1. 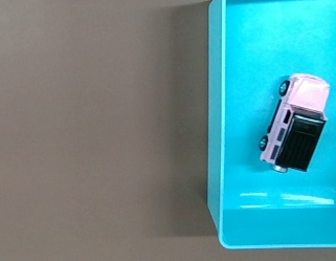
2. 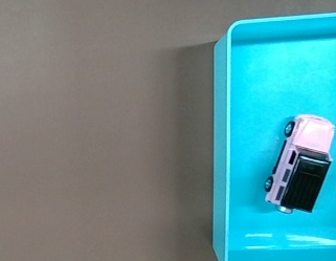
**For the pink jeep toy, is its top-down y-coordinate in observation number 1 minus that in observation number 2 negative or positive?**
negative

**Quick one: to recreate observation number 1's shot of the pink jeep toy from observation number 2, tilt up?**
no

